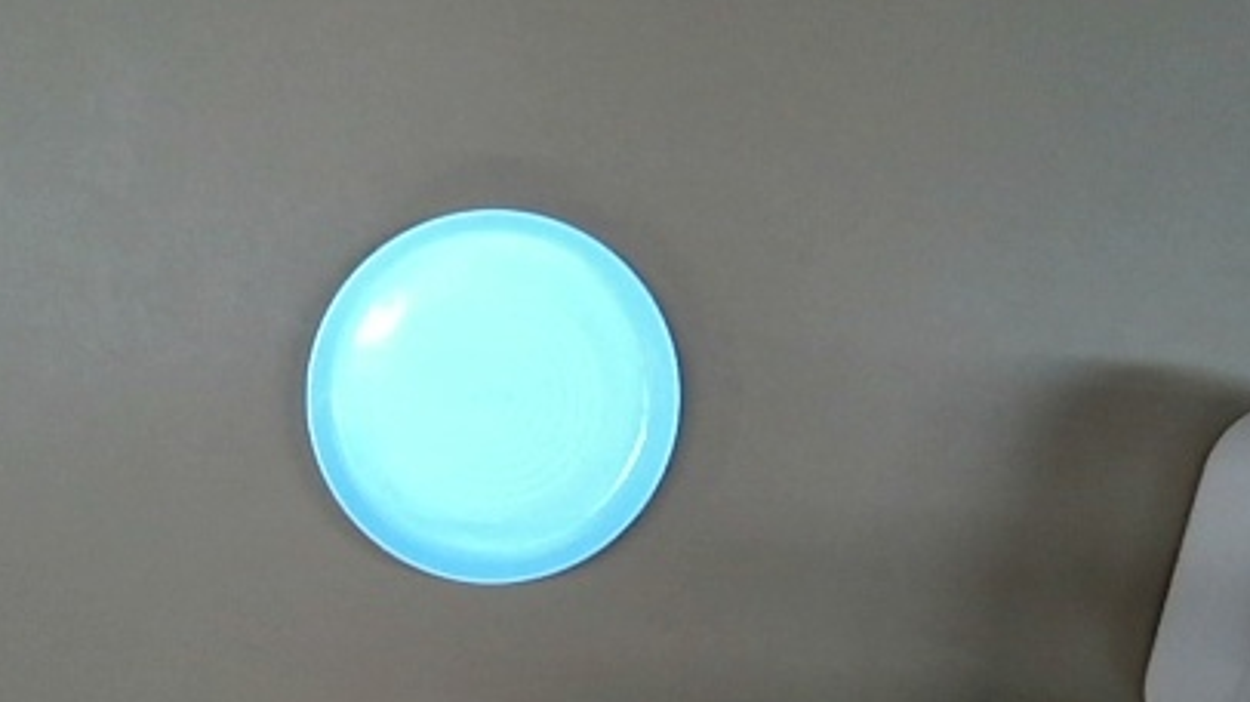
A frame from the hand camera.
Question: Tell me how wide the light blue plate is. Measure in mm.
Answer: 185 millimeters

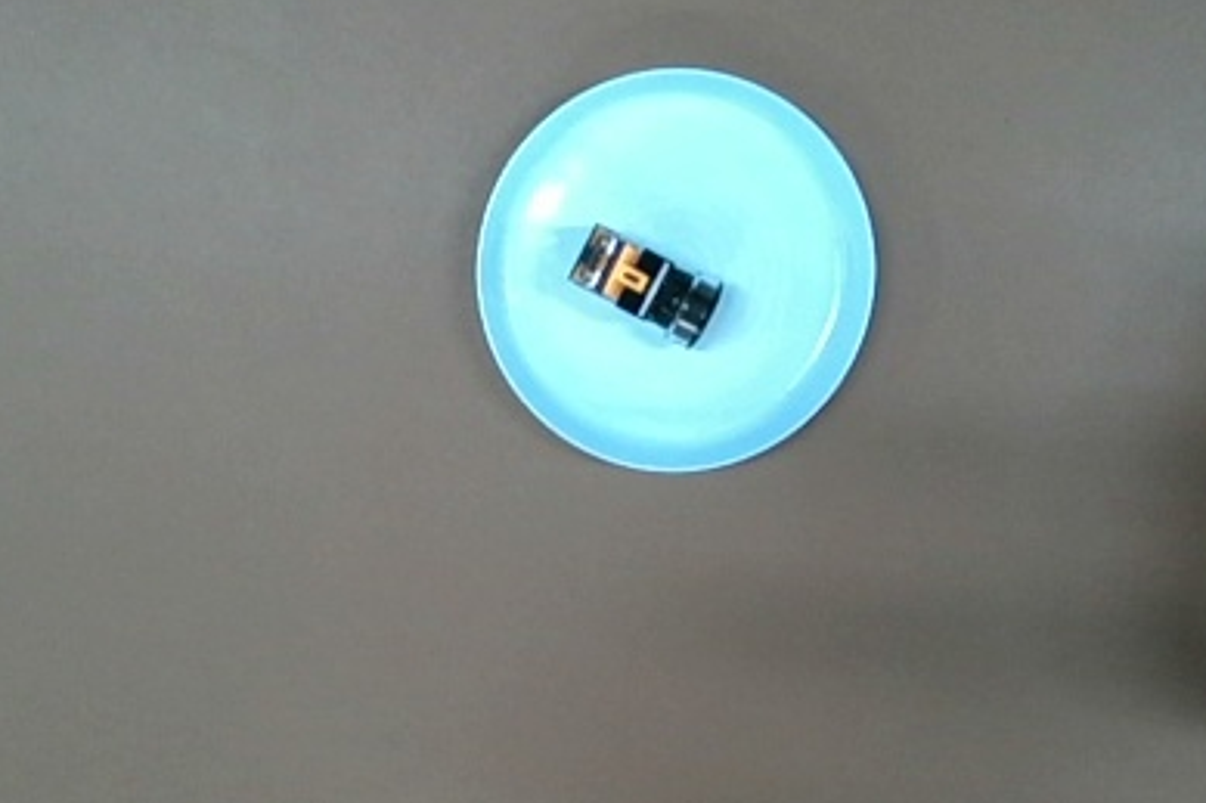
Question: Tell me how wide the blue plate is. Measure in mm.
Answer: 186 millimeters

